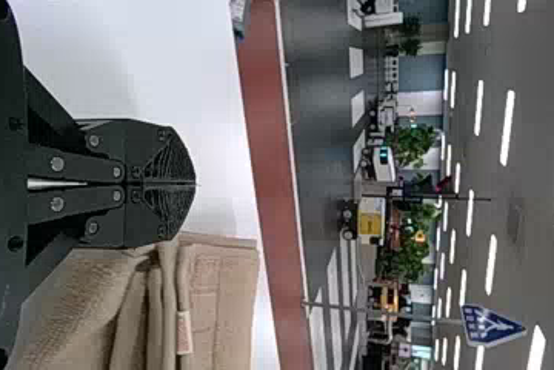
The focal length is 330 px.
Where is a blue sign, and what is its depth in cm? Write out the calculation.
Position in the image: (490, 329)
Endpoints: (463, 326), (522, 326)
Size in the image = 522 - 463 = 59 px
Actual size ≈ 47.9 cm
Depth = focal length × actual size / size in the image = 330 × 47.9 / 59 = 267.9 cm
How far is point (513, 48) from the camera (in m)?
5.503
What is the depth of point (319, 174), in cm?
417.6
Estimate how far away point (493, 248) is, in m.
6.211
